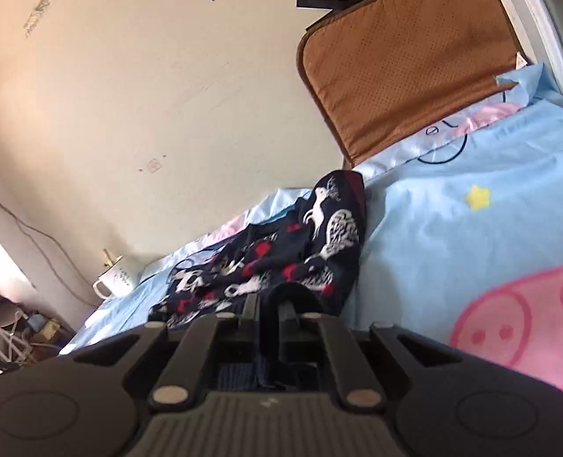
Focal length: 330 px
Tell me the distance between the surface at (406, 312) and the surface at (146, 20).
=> 57.9 cm.
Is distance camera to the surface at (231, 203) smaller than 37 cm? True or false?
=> False.
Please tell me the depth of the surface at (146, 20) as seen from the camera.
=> 44.5 cm.
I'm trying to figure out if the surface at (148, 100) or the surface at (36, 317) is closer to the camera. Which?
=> The surface at (148, 100).
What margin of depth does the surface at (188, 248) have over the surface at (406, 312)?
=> 46.4 cm.
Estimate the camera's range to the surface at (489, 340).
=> 16.4 cm.
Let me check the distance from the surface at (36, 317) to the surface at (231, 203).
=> 72.9 cm.
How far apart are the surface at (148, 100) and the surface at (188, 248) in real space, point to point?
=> 32.6 cm.
